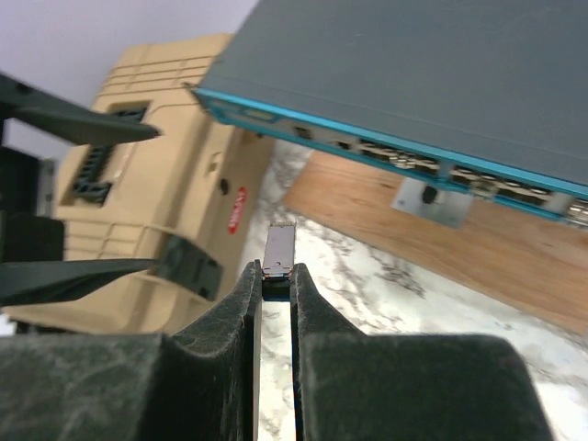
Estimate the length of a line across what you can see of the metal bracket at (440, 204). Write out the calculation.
Physical size ≈ 10.0 cm
Opposite edges: (398, 191), (466, 213)
Size in pixels = √((466 − 398)² + (213 − 191)²) = 71 px
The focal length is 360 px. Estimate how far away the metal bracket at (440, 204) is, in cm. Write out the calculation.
Distance = focal length × physical size / size in pixels = 360 × 10.0 / 71 = 50.7 cm
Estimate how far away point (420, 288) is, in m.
0.493
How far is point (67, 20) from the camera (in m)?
0.543
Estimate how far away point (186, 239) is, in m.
0.400
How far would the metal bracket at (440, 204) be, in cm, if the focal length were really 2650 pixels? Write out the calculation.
Distance = focal length × physical size / size in pixels = 2650 × 10.0 / 71 = 373.2 cm
